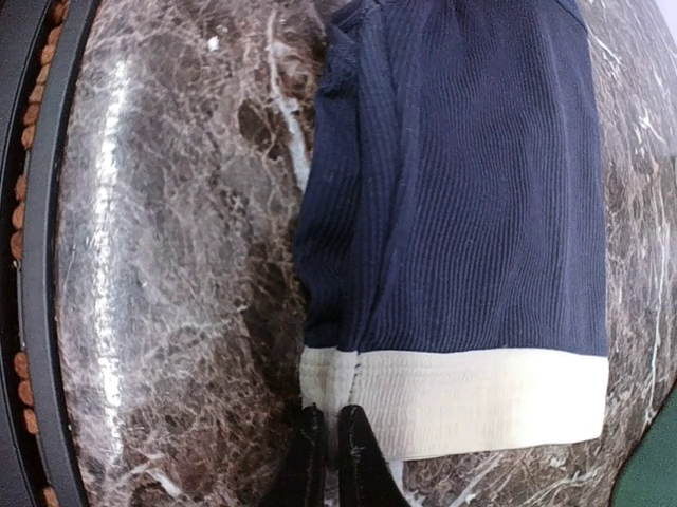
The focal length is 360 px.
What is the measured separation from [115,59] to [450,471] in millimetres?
180

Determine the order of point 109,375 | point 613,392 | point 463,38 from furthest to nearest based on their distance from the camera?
1. point 613,392
2. point 463,38
3. point 109,375

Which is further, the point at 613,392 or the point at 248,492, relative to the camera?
the point at 613,392

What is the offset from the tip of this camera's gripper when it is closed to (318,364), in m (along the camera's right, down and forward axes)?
(-0.003, -0.021, 0.003)

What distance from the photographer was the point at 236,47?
0.324 ft

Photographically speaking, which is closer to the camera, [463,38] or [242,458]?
[242,458]

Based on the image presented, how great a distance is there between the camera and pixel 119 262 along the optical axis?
8.4 centimetres

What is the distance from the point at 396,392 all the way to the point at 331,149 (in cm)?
7.4

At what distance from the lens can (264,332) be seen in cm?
9.6

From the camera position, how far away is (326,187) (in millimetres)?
100

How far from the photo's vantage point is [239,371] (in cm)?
9.3

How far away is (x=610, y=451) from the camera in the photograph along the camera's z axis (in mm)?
158

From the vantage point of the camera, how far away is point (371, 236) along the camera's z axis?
0.097 meters

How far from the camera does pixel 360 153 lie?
3.87 inches

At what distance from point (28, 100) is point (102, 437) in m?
0.103

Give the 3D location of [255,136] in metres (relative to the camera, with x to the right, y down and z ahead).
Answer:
(-0.021, -0.034, 0.099)

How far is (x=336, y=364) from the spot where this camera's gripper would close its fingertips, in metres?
0.022

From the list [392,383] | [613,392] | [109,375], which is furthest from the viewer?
[613,392]

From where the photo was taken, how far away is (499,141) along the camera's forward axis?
0.399ft

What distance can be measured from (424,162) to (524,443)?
114 millimetres

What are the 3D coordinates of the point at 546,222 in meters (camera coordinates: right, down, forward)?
(0.085, -0.012, 0.124)

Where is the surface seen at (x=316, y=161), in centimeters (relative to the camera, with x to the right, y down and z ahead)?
(-0.3, -2.7, 10.2)

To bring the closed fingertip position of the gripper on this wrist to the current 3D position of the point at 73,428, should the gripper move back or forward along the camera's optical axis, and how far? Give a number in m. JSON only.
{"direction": "back", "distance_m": 0.019}

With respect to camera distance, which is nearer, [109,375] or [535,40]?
[109,375]

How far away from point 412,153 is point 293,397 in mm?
80

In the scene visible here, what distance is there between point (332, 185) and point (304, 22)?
0.202ft

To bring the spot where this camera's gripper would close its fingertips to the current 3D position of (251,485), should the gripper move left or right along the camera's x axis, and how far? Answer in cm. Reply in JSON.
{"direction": "left", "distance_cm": 2.3}
